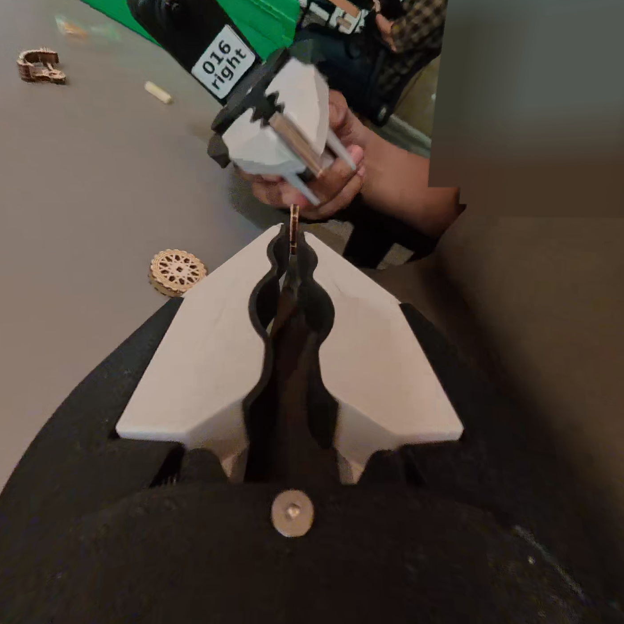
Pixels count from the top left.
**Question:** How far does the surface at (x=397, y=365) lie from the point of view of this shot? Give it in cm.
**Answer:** 8 cm

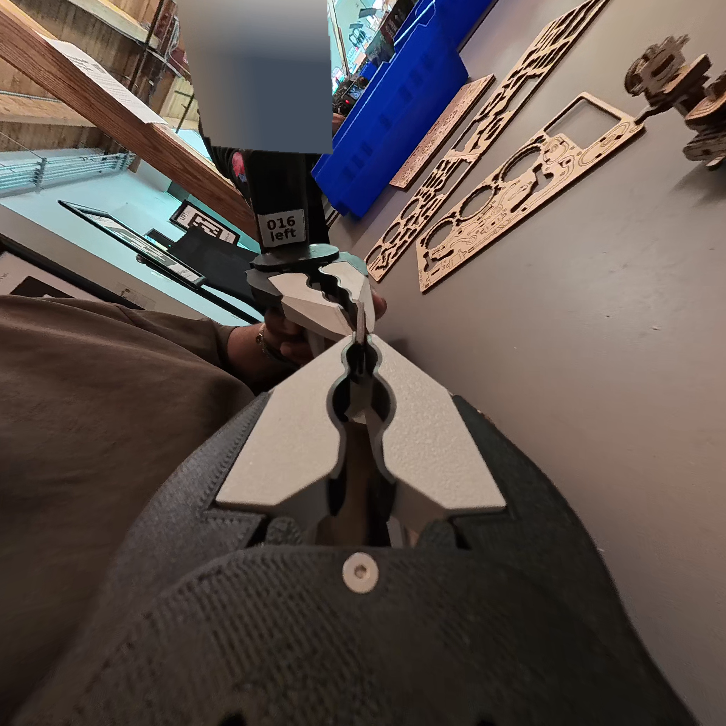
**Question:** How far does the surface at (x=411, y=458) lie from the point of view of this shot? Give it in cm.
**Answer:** 7 cm

